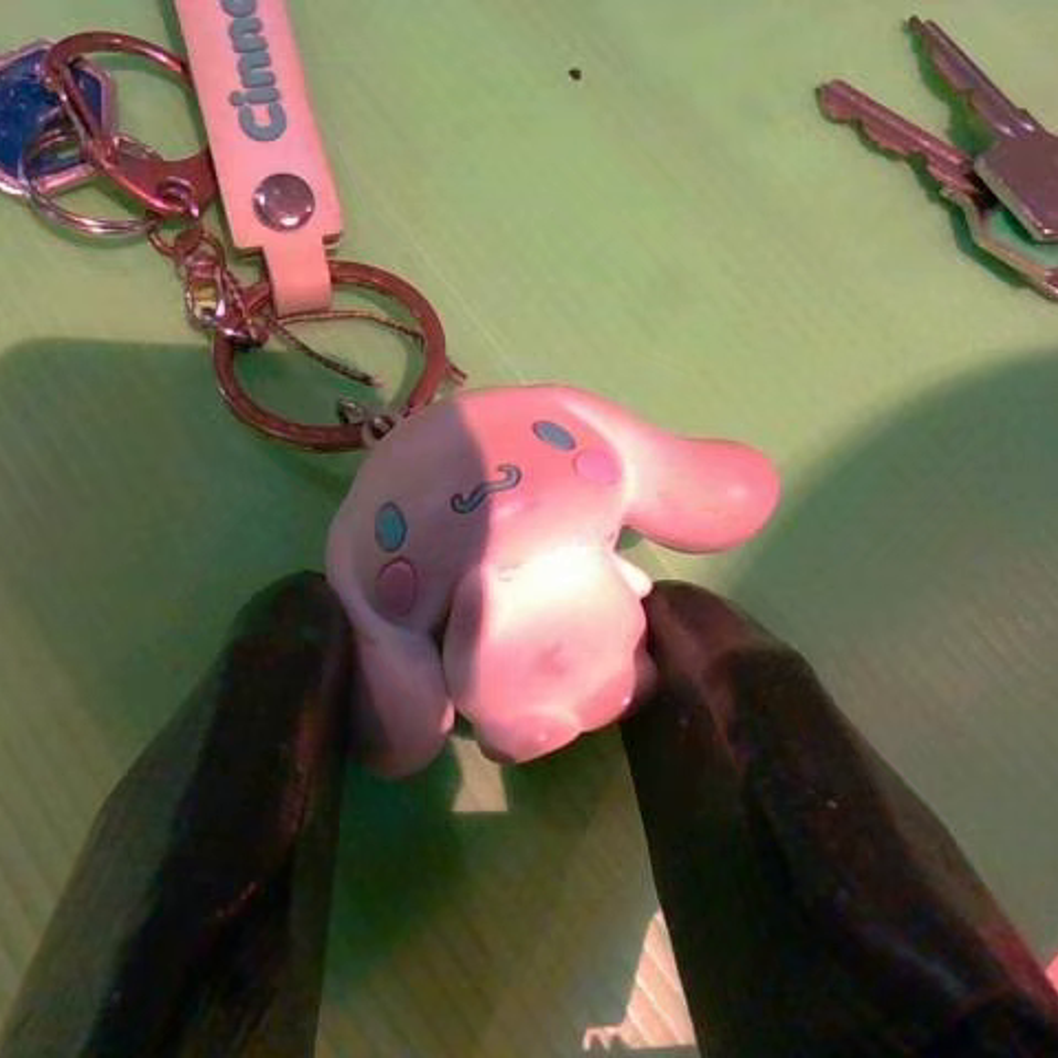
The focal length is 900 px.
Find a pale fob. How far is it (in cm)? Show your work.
Position in the image: (481, 578)
Opposite edges: (537, 387), (577, 738)
Span in pixels = sqrt((577 - 537)^2 + (738 - 387)^2) = 353 px
True span ≈ 3.6 cm
Distance from the camera = focal length * true span / span in pixels = 900 * 3.6 / 353 = 9.2 cm
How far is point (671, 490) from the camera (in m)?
0.10
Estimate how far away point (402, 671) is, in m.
0.09
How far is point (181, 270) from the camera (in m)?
0.12
